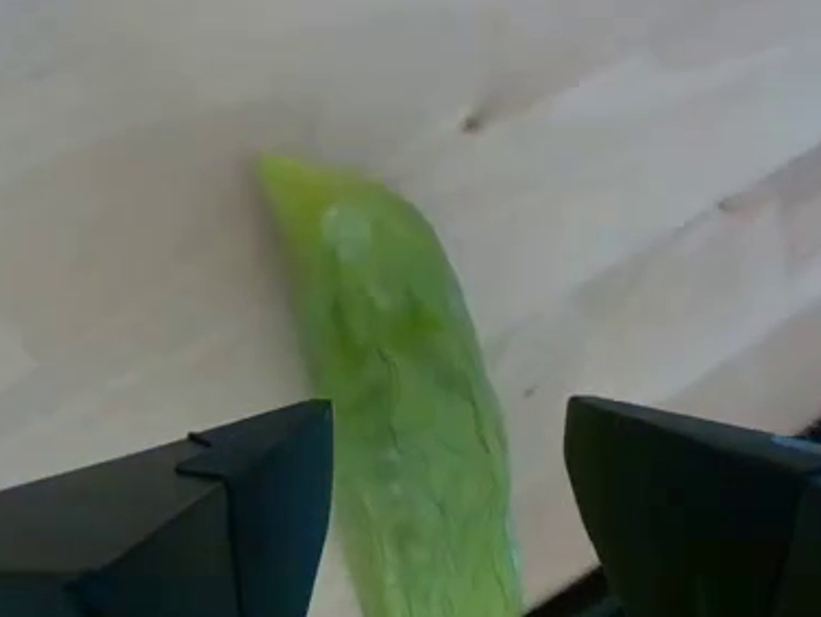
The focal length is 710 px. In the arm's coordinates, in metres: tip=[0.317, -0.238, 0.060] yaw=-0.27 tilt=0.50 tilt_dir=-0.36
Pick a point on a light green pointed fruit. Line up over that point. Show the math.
Light green pointed fruit: at (393, 349)
Where the gripper would land: (354, 361)
Error right in the image ≈ 0.008 m
Error up in the image ≈ 0.002 m
Image right, in the arm's axes = (cos(yaw), sin(yaw)) = (cos(-0.27), sin(-0.27)) = (0.964, -0.267)
Image up, in the arm's axes = (-sin(yaw), cos(yaw)) = (0.267, 0.964)
Move = error right × image right + error up × image up = 0.008 × (0.964, -0.267) + 0.002 × (0.267, 0.964) = (0.008, 0.000) m
New position = tip + move = (0.317, -0.238) + (0.008, 0.000) = (0.325, -0.238) m
Distance to move = √(0.008² + 0.000²) = 0.008 m
Lined up before the move (within 0.02 m)? 0.008 < 0.02, so yes
